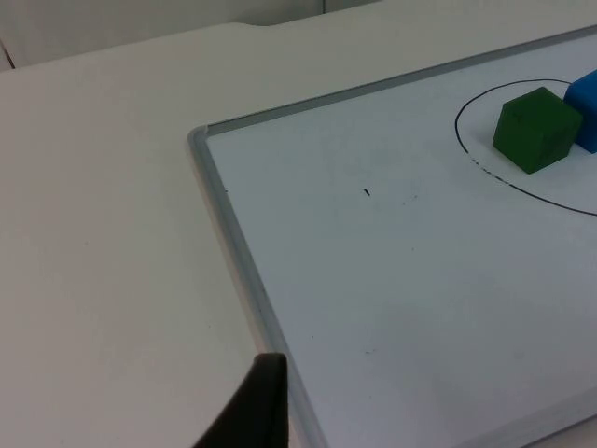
(1) Tell me which of the spot at (195, 354) and the pale bench at (103, 233) sits nearer to the lens.
1: the pale bench at (103, 233)
2: the spot at (195, 354)
Solution: 2: the spot at (195, 354)
(2) Distance, the pale bench at (103, 233) to the green cube at (536, 129)?
1: 15.3 inches
2: 22.1 inches
Solution: 1: 15.3 inches
(3) If you stretched a string from the whiteboard at (393, 308) straight to the spot at (195, 354), how long would it be?
1: 16.9 inches
2: 6.1 inches
3: 28.1 inches
4: 10.1 inches
Solution: 2: 6.1 inches
(4) Which object lies further away from the lens, the spot at (293, 192) or the spot at (370, 353)?
1: the spot at (293, 192)
2: the spot at (370, 353)
Solution: 1: the spot at (293, 192)
(5) Is the whiteboard at (393, 308) more remote from the camera than the spot at (540, 196)?
1: No
2: Yes
Solution: 1: No
(6) Camera-wise, the spot at (310, 111) or the green cube at (536, 129), which is closer?
1: the green cube at (536, 129)
2: the spot at (310, 111)
Solution: 1: the green cube at (536, 129)
(7) Estimate the distance from the camera to the spot at (29, 420).
1: 32.7 inches
2: 7.4 inches
3: 68.8 inches
4: 15.6 inches
Solution: 4: 15.6 inches
(8) Give the depth of the spot at (286, 302) relative to the camera.
1: 17.7 inches
2: 8.8 inches
Solution: 1: 17.7 inches
